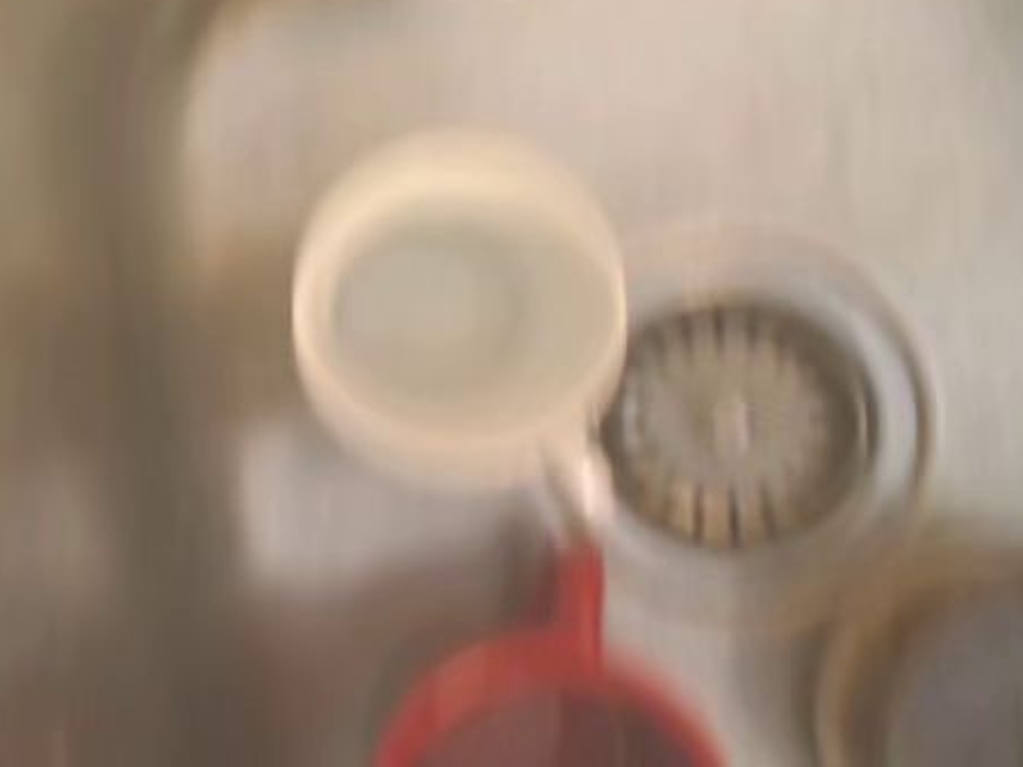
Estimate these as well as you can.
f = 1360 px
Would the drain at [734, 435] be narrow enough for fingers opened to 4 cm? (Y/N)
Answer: N.
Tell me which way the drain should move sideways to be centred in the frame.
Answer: Left.
